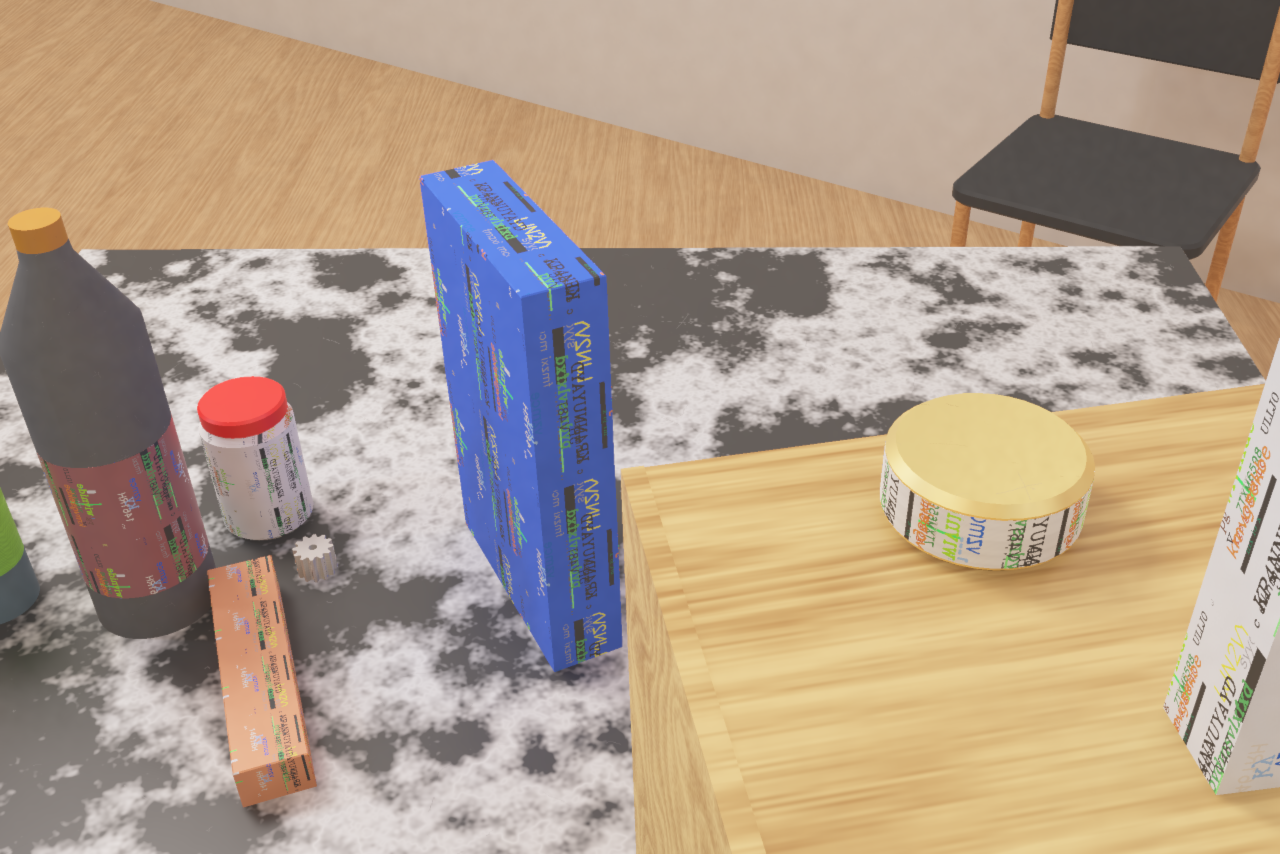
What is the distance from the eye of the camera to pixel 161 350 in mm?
1239

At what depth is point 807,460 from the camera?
23.10 inches

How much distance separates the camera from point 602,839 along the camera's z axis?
0.778 meters

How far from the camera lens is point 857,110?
3217 mm

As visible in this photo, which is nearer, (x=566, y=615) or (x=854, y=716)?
(x=854, y=716)

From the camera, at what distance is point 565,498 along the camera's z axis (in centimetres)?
80.7

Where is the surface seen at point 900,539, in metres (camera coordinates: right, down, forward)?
(0.109, 0.047, 0.541)

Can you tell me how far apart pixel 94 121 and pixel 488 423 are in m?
3.448

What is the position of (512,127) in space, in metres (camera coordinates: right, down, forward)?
(-0.367, -0.863, 3.714)

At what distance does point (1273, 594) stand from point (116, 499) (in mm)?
709

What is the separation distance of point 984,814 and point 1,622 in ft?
2.535

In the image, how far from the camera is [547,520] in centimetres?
81.0

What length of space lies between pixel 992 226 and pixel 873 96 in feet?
1.419

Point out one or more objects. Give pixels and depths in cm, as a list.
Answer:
- can [986,481]: 51.5 cm
- box [529,405]: 75.8 cm

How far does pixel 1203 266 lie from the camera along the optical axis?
9.486ft

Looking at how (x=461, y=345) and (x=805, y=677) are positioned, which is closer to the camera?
(x=805, y=677)

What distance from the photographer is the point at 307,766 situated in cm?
80.1

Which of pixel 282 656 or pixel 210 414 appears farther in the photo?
pixel 210 414
